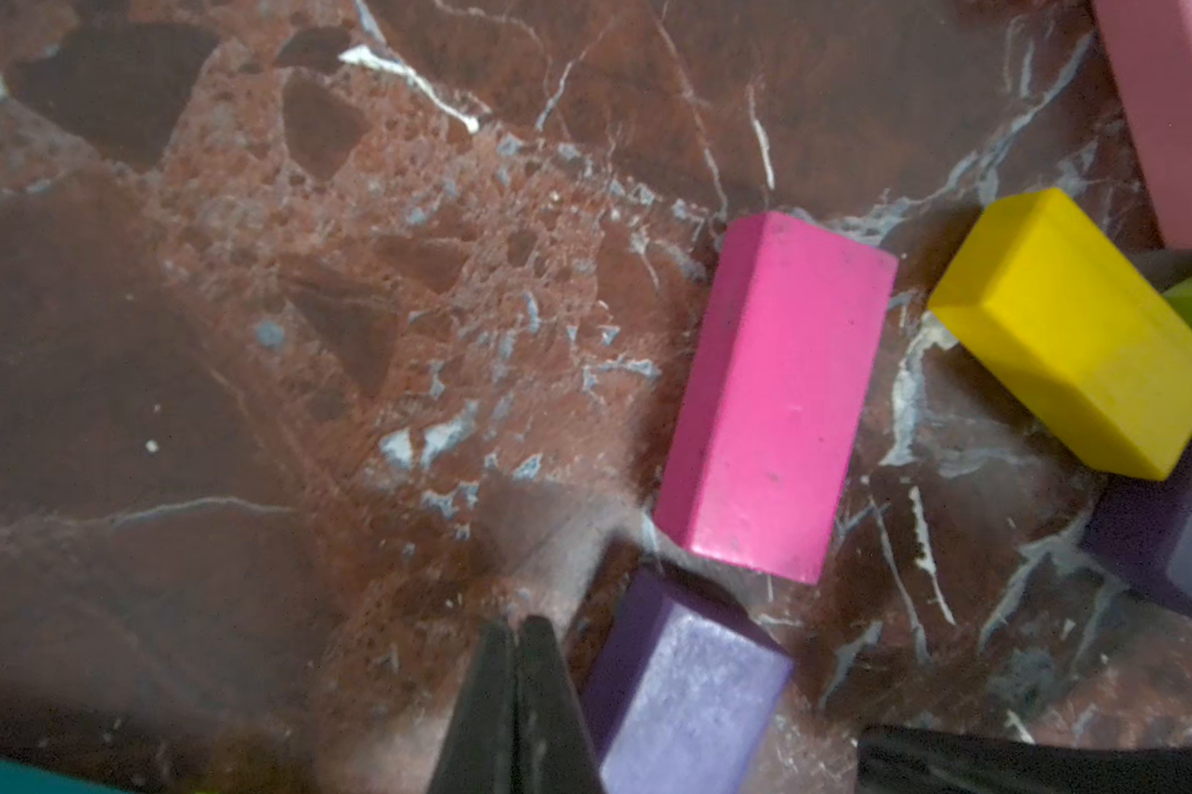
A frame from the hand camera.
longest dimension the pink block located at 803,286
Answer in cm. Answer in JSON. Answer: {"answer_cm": 6.0}
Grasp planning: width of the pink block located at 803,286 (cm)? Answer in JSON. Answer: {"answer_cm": 3.1}
